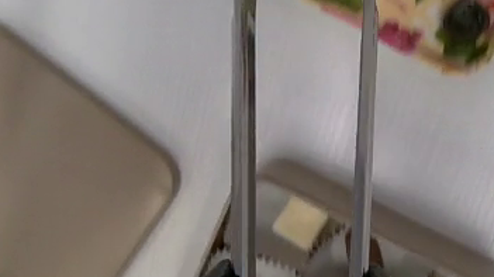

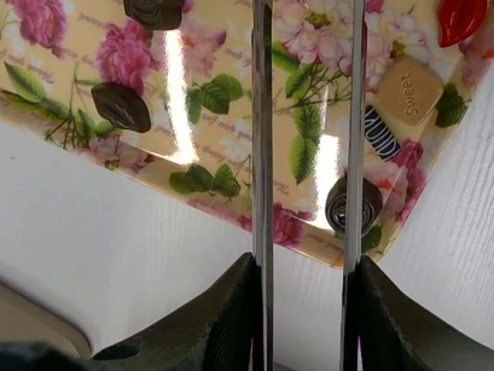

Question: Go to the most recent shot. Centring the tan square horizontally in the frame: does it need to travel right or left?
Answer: left

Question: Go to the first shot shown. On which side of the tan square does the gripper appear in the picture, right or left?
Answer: right

